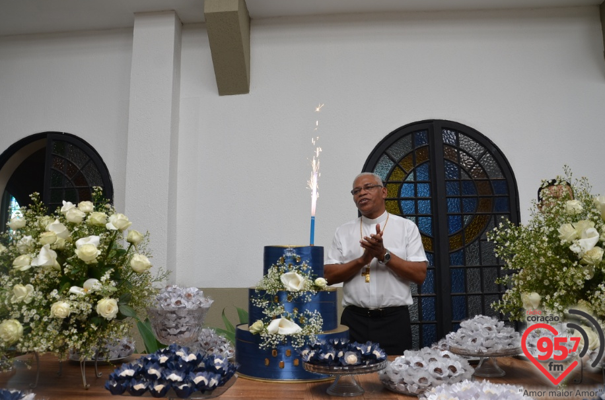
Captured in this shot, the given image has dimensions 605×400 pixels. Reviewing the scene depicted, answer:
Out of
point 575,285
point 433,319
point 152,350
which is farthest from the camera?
point 433,319

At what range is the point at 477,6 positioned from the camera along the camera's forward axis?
4.87 m

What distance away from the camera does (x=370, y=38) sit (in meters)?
4.95

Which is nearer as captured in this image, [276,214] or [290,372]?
[290,372]

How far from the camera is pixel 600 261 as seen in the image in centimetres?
154

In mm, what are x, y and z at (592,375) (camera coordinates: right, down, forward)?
(1019, 615, 1684)

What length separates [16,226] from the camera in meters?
1.84

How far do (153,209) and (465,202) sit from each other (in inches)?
121

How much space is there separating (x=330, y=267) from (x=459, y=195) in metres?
2.48

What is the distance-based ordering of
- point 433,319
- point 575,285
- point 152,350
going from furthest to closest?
point 433,319, point 152,350, point 575,285

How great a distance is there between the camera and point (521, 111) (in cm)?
483

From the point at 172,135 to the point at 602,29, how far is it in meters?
4.49

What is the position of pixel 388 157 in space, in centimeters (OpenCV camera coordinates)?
(86, -43, 483)

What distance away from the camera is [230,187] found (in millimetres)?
4803

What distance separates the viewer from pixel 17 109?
5285 mm

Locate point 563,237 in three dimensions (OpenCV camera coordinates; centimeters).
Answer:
(86, 12, 158)

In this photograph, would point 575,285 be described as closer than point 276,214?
Yes

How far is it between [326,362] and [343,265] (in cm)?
127

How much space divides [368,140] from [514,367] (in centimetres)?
318

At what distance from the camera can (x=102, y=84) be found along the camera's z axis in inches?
204

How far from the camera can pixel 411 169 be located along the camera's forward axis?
485cm

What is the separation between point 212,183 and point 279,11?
6.18 ft
